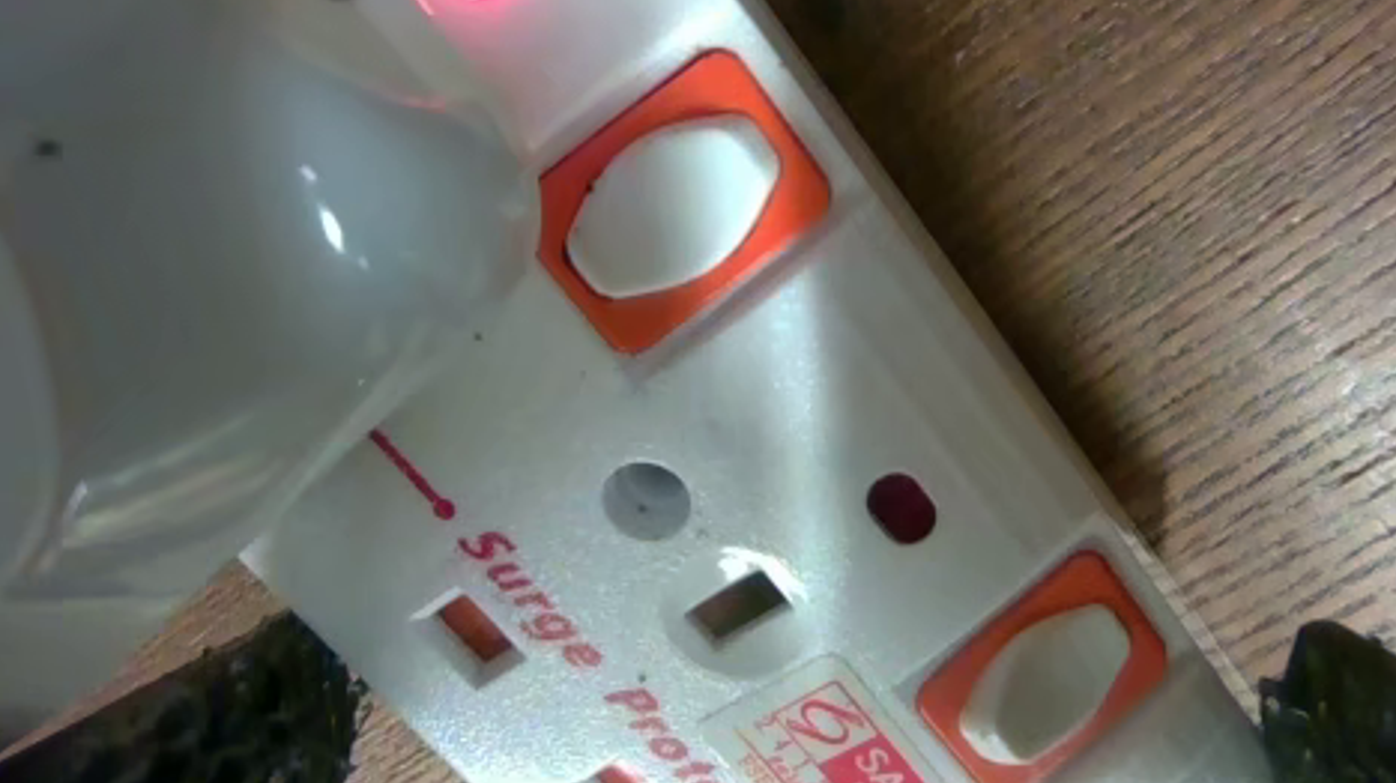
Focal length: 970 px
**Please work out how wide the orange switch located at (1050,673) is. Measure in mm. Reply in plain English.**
The width across the orange switch located at (1050,673) works out to 22 mm.

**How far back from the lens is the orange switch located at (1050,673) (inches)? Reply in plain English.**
The z-distance from the camera to the orange switch located at (1050,673) is 3.4 in.

